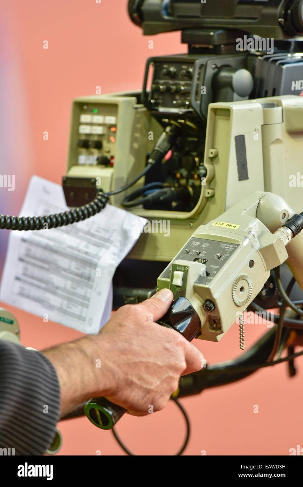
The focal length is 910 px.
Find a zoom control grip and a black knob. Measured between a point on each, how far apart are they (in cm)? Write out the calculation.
Zoom control grip: pixel (171, 320), depth ≈ 75.3 cm
Black knob: pixel (183, 319), depth ≈ 75.7 cm
Difference in the image plane ≈ 1.0 cm
Depth difference = 75.7 − 75.3 = 0.4 cm
Total distance = √(difference in the image plane² + depth difference²) = √(1.0² + 0.4²) = 1.1 cm
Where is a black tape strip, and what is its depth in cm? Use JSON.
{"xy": [241, 158], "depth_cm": 92.0}
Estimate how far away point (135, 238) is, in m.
0.99
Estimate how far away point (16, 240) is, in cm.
107.7
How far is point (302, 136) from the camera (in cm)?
96.5
